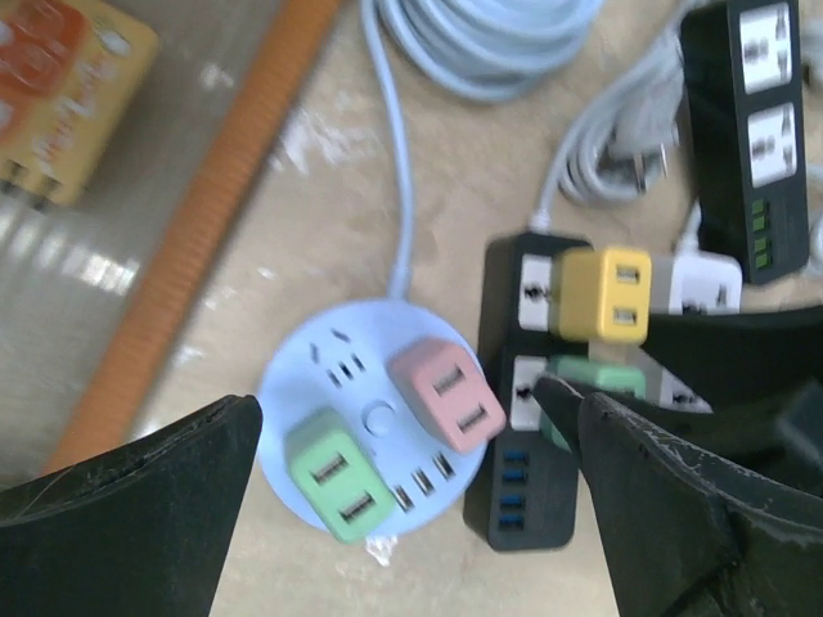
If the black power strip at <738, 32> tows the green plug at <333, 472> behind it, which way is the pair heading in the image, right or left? right
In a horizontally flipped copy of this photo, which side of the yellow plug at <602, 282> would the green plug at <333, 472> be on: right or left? right
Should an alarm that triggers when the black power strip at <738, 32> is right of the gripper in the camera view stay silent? no
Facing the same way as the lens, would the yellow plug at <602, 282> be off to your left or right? right
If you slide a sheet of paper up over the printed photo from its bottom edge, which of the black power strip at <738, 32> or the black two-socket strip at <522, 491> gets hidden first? the black two-socket strip
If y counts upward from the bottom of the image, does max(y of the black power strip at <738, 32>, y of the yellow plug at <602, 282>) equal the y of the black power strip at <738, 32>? yes
